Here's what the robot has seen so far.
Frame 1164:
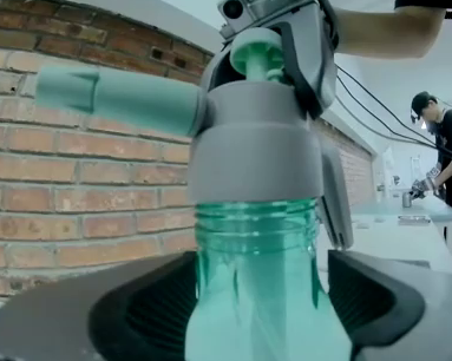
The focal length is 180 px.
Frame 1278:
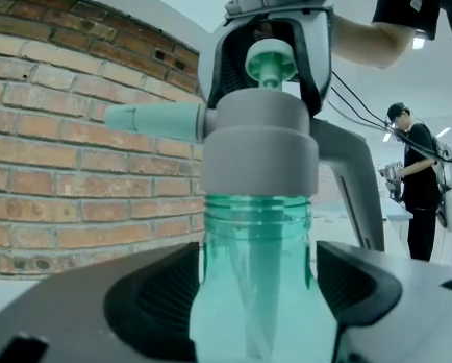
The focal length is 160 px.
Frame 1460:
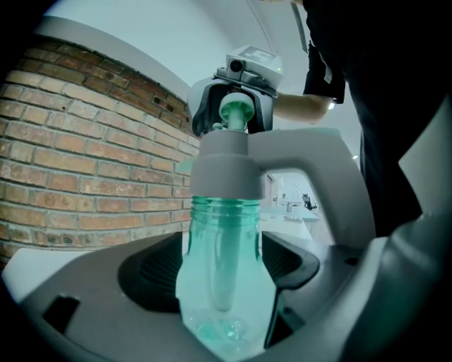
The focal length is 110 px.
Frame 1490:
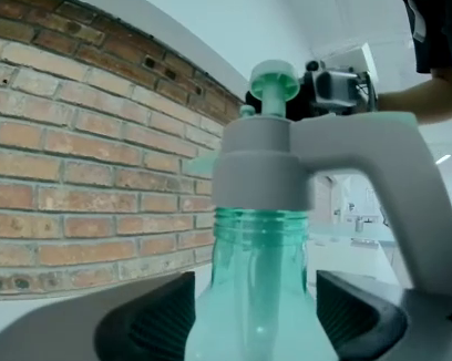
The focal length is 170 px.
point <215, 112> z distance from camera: 2 feet
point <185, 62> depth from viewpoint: 2 feet
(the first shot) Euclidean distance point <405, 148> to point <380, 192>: 3 feet
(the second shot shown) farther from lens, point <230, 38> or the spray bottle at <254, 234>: point <230, 38>
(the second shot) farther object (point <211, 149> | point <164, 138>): point <164, 138>
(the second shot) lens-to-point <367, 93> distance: 6 feet
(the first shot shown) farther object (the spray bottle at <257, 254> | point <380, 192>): point <380, 192>
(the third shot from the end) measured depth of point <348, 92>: 7 feet
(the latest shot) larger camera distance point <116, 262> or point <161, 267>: point <161, 267>
